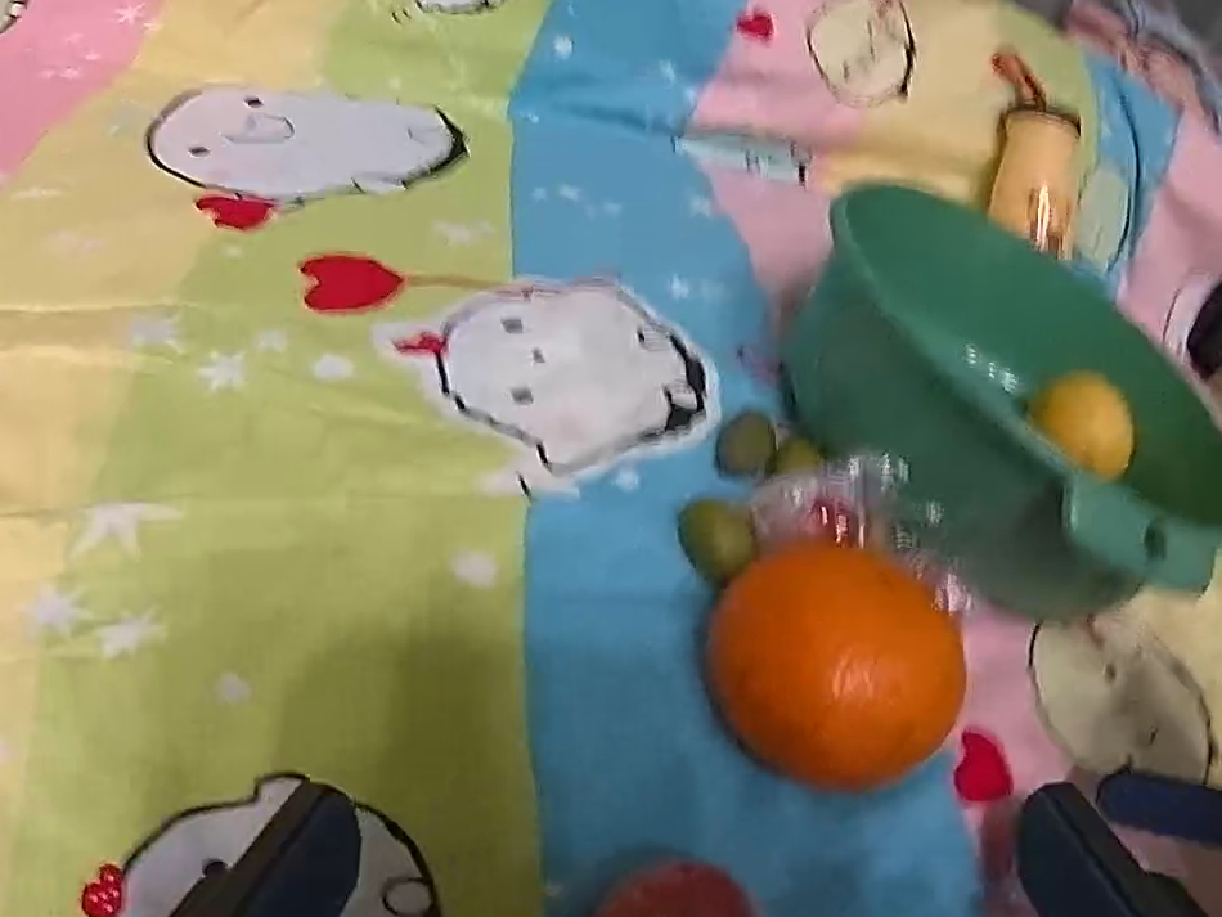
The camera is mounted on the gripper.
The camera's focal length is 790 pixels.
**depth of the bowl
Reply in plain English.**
That's 351 millimeters.

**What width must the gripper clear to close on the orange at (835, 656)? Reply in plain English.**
roughly 63 millimeters

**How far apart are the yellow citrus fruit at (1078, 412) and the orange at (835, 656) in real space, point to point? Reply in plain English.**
I'd say 225 millimeters.

